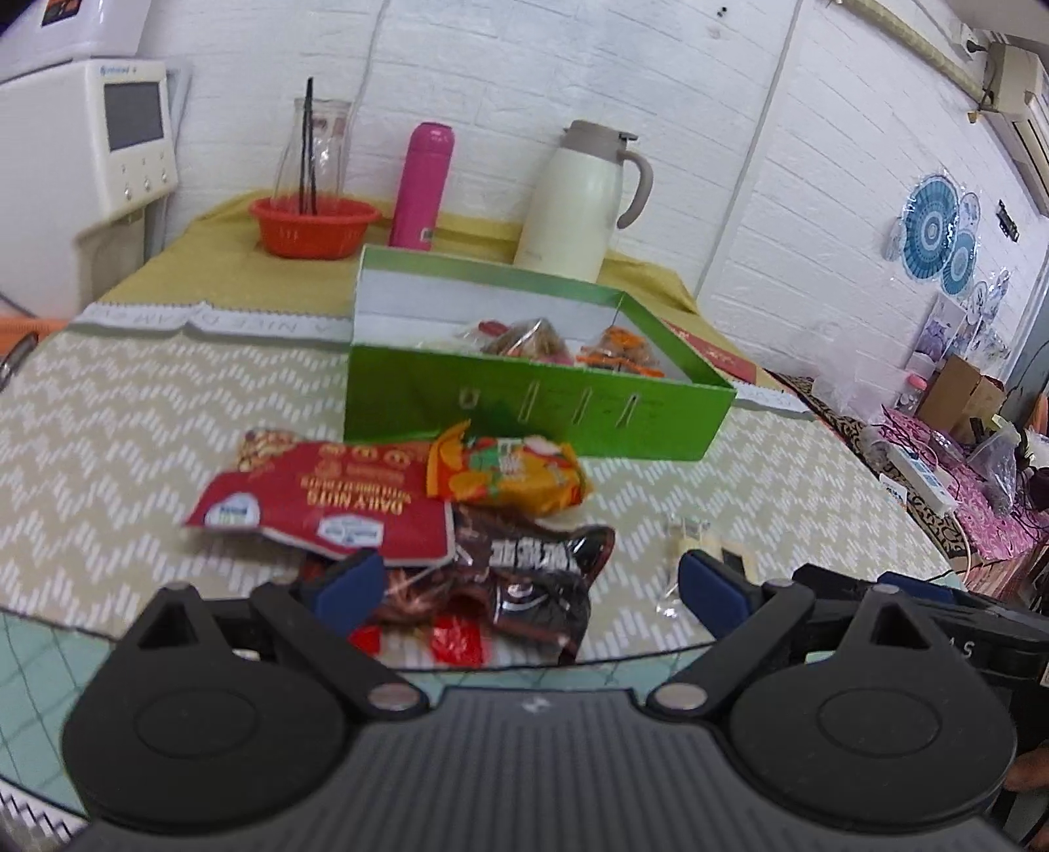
Input: Counting pixel columns from the left edge, does the cream jug sit in a lower-numbered column than the pink flask?
[A] no
[B] yes
Output: A
Input: Suppose the red basket seen at x=313, y=227 gets flicked horizontally so it leaves the picture as soon as possible. Does it go right or left?
[A] right
[B] left
Output: B
Input: If both were the same real size, which would look bigger in the photo: the dark brown pack seen at x=532, y=584 or the cream jug?
[A] the cream jug
[B] the dark brown pack
Output: B
